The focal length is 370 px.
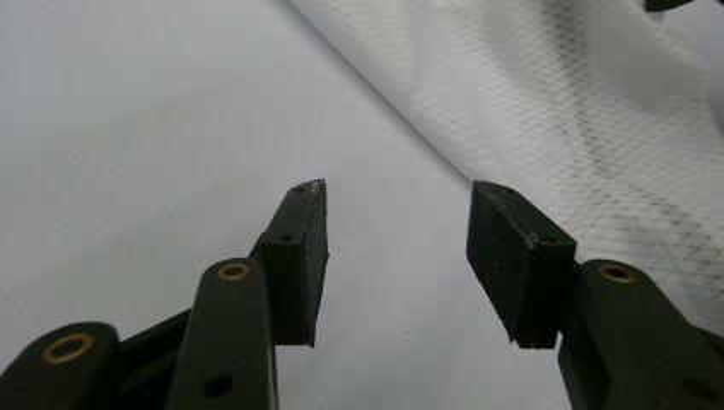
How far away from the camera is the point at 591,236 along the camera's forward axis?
0.694 ft

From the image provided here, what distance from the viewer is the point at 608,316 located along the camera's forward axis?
61mm

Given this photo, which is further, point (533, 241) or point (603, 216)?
point (603, 216)

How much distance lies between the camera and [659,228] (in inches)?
9.06

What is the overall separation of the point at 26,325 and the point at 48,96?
0.100 m

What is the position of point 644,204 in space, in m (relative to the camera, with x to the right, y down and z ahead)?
(0.181, -0.001, 0.236)

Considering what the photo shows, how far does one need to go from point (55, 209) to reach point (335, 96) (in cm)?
13.7

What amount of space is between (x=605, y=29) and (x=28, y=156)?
37.4 centimetres

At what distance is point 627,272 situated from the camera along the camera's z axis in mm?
73

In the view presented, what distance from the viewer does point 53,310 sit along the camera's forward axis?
0.129 meters

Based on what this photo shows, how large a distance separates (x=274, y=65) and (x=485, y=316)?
6.67 inches

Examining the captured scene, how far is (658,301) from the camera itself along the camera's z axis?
65mm

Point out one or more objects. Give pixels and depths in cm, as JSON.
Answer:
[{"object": "cloth", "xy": [598, 128], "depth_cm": 25.8}]

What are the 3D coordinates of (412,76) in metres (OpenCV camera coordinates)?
(0.030, -0.078, 0.223)

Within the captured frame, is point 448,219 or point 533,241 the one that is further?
point 448,219

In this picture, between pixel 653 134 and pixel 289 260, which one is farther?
pixel 653 134

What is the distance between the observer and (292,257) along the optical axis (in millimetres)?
77

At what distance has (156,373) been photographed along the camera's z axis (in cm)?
6.4
